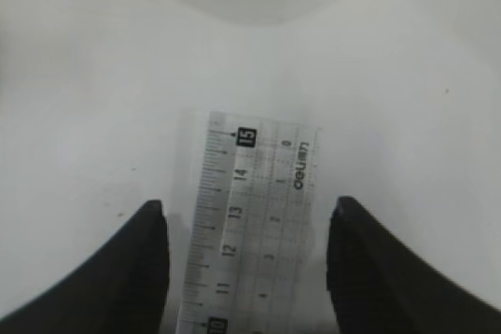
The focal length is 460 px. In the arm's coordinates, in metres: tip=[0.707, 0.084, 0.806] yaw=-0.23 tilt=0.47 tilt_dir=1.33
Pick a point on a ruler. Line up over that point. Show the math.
Ruler: at (253, 228)
Going straight down, the gripper lands at: (245, 206)
Offset right in the image ≈ 0.001 m
Offset up in the image ≈ -0.006 m
Image right, in the arm's axes = (cos(yaw), sin(yaw)) = (cos(-0.23), sin(-0.23)) = (0.974, -0.228)
Image up, in the arm's axes = (-sin(yaw), cos(yaw)) = (0.228, 0.974)
Move = offset right · image right + offset up · image up = 0.001 · (0.974, -0.228) + (-0.006) · (0.228, 0.974) = (0.000, -0.006) m
New position = tip + move = (0.707, 0.084) + (0.000, -0.006) = (0.707, 0.078) m
Distance to move = √(0.000² + (-0.006)²) = 0.006 m
Lined up before moving (within 0.02 m)? 0.006 < 0.02, so yes
